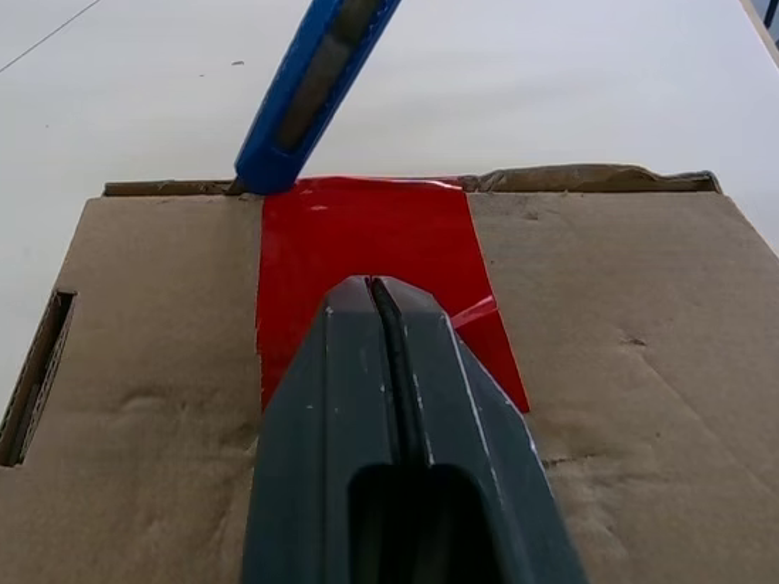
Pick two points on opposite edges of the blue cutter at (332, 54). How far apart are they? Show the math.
Actual span: about 1.4 cm
Opposite edges: (296, 35), (359, 69)
Span in the image = sqrt((359 - 296)^2 + (69 - 35)^2) = 72 px
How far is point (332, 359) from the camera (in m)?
0.071
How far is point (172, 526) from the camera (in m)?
0.079
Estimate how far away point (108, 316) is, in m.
0.105
